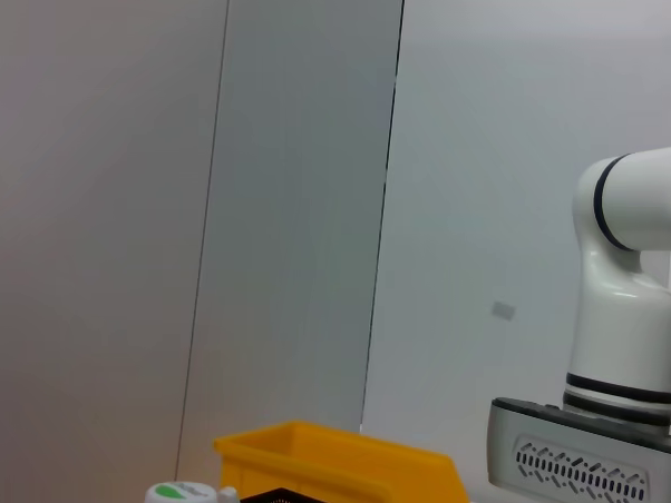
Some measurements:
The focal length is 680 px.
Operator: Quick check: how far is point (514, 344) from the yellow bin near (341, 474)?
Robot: The actual distance between point (514, 344) and the yellow bin near (341, 474) is close to 45.8 cm.
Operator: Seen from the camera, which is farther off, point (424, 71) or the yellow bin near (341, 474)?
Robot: Measured from the camera, the farther of point (424, 71) and the yellow bin near (341, 474) is point (424, 71).
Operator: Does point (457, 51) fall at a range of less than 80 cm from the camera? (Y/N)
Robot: N
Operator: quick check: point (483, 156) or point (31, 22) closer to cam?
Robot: From the camera's viewpoint, the closer of point (483, 156) and point (31, 22) is point (31, 22).
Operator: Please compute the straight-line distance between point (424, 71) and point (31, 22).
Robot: The real-world distance between point (424, 71) and point (31, 22) is approximately 64.9 cm.
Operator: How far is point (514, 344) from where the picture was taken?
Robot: In camera coordinates, point (514, 344) has a depth of 94.6 cm.
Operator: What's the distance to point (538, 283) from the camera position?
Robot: Along the camera's viewing axis, point (538, 283) is 94.0 cm out.
